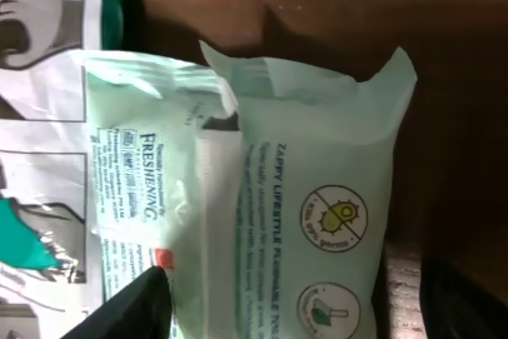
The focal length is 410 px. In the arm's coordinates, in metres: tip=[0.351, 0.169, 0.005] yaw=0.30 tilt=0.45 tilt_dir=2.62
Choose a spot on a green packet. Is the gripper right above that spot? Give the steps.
Green packet: pixel (314, 213)
Going straight down, the gripper lands at: (284, 297)
Offset right in the image ≈ 0.008 m
Offset up in the image ≈ 0.023 m
Image right, in the arm's axes = (cos(yaw), sin(yaw)) = (cos(0.30), sin(0.30)) = (0.955, 0.296)
Image up, in the arm's axes = (-sin(yaw), cos(yaw)) = (-0.296, 0.955)
Move = offset right × image right + offset up × image up = 0.008 × (0.955, 0.296) + 0.023 × (-0.296, 0.955) = (0.001, 0.024) m
Goal = tip + move = (0.351, 0.169) + (0.001, 0.024) = (0.352, 0.193) m
Distance to move = √(0.001² + 0.024²) = 0.024 m
Lined up (within 0.02 m)? 0.024 ≥ 0.02, so no
